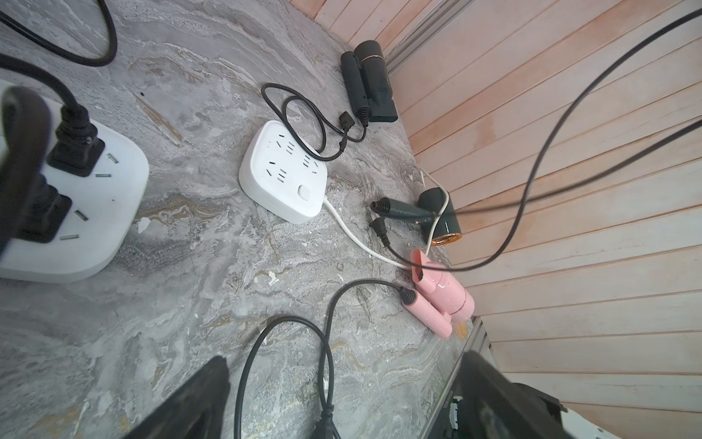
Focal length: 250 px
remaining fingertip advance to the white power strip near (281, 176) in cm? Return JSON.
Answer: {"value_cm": 19.6}
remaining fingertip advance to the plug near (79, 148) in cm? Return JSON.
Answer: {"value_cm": 8.0}
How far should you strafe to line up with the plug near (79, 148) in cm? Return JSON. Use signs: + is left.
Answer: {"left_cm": 15.0}
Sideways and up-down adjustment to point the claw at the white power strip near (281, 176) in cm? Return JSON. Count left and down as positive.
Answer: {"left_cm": 6.8, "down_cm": -1.2}
